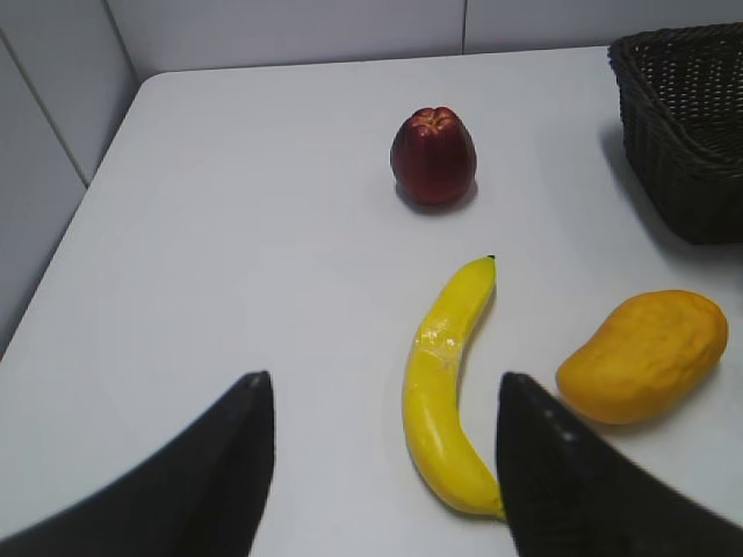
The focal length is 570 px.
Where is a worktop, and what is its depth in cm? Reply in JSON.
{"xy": [233, 232], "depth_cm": 48.1}
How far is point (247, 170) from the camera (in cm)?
54.1
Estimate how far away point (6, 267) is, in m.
0.419
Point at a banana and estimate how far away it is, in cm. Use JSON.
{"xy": [447, 384], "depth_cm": 34.9}
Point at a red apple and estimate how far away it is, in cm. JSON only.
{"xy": [432, 157], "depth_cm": 45.4}
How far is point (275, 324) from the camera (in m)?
0.413
